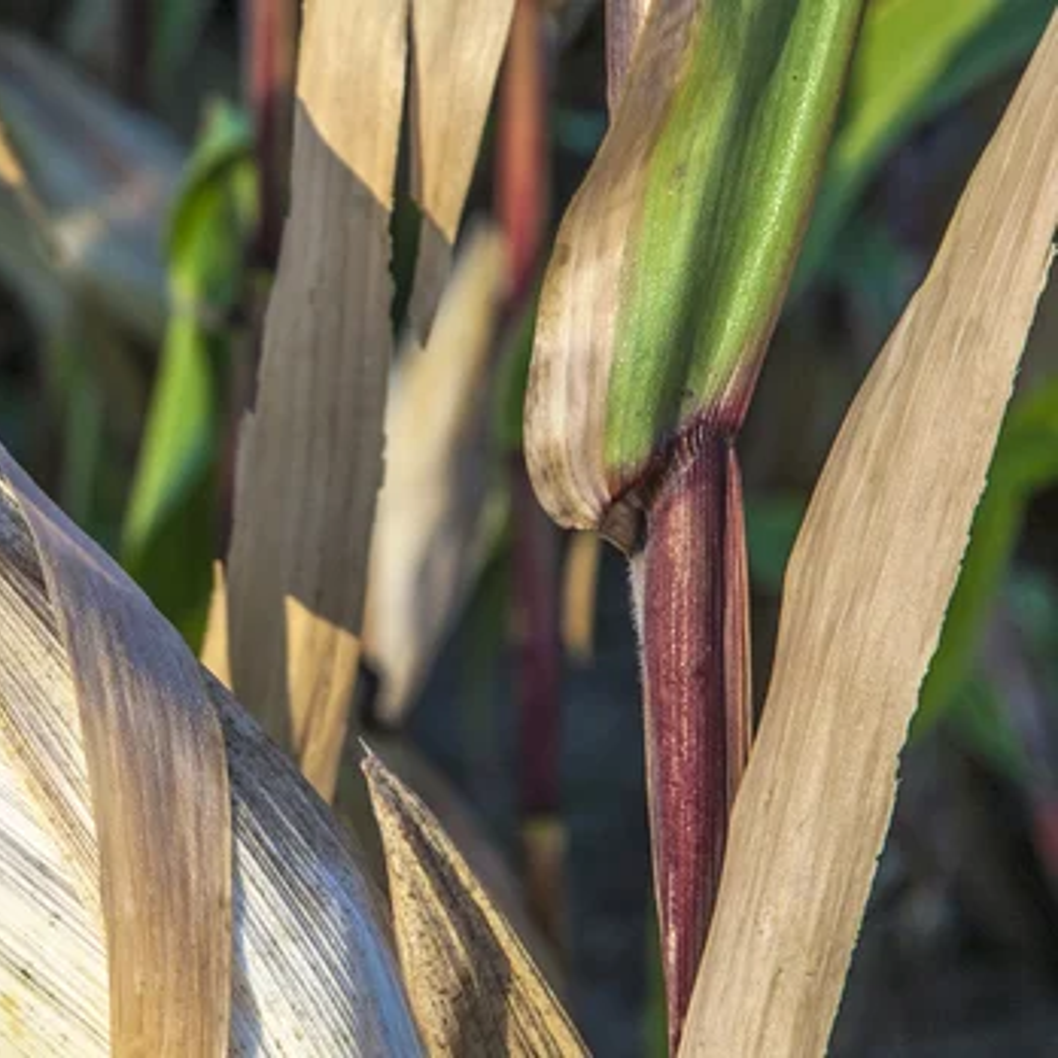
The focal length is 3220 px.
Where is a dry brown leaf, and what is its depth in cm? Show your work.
Pixel: (433, 478)
Edge pixels: (390, 722), (481, 229)
Apparent size = √((481 − 390)² + (722 − 229)²) = 501 px
True size ≈ 13.9 cm
Depth = focal length × true size / apparent size = 3220 × 13.9 / 501 = 89.3 cm
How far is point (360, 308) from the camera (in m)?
0.573
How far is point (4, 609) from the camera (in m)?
0.455
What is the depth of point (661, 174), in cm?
44.7
